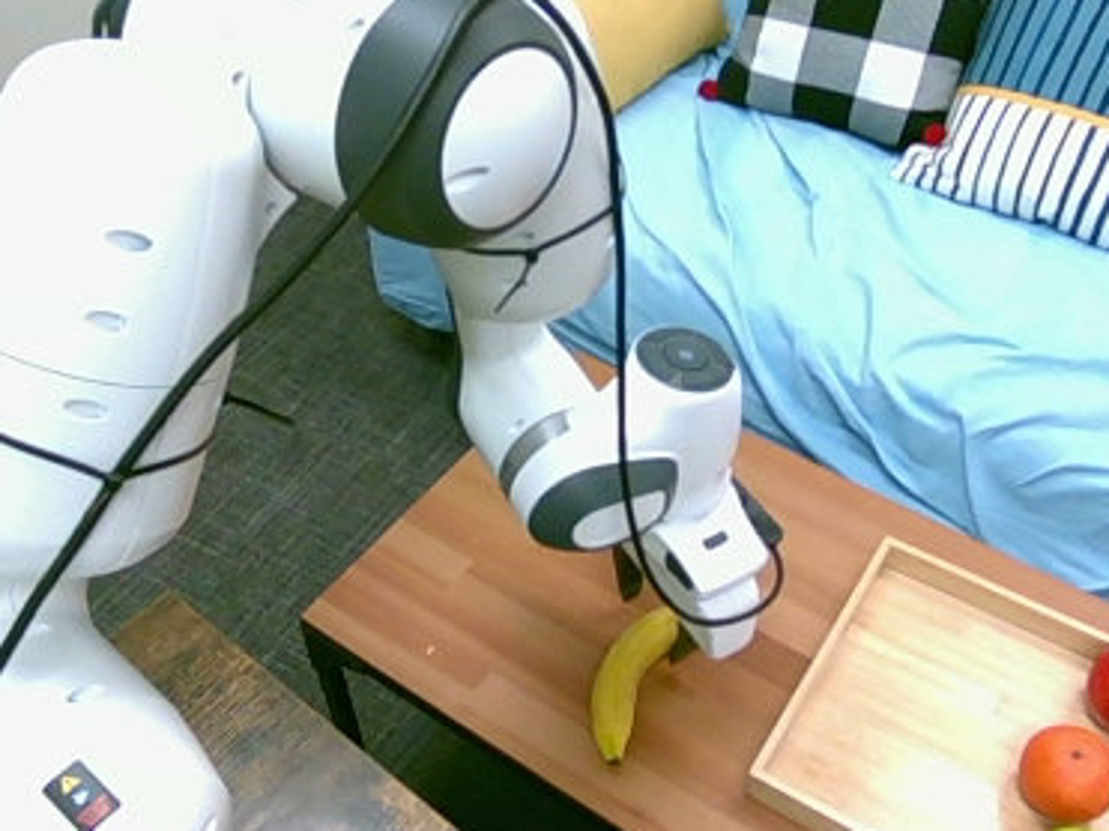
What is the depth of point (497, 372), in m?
0.83
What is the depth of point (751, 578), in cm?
92.3
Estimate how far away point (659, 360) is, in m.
0.82
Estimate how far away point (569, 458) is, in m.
0.81
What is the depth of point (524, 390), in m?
0.85
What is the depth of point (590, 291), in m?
0.62
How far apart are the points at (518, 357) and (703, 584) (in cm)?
22.1
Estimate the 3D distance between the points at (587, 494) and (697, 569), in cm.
14.3
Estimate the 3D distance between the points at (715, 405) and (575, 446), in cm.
10.0
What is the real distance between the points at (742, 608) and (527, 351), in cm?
26.6
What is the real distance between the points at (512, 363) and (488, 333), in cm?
5.3
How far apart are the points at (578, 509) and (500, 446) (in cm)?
8.1
